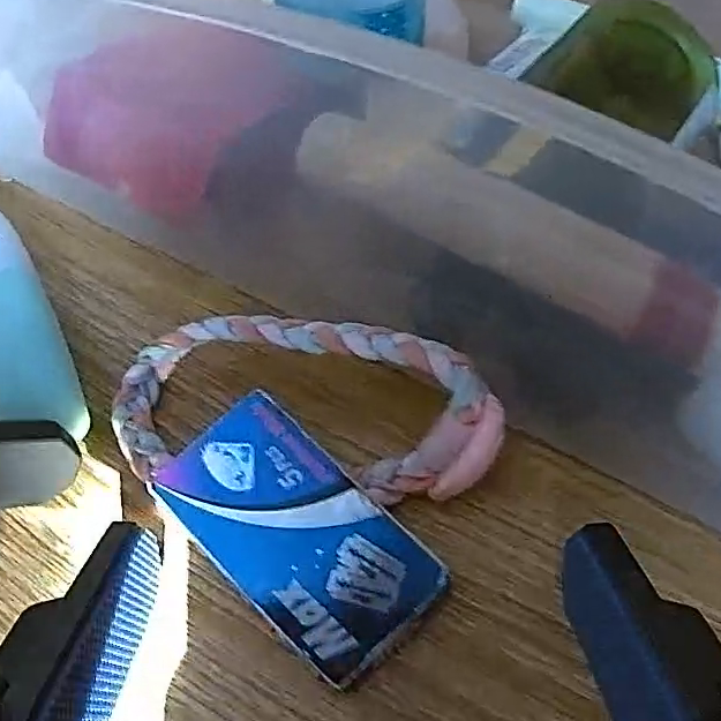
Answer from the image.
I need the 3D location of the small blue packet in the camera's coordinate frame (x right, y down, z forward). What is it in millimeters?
(-4, 34, 112)
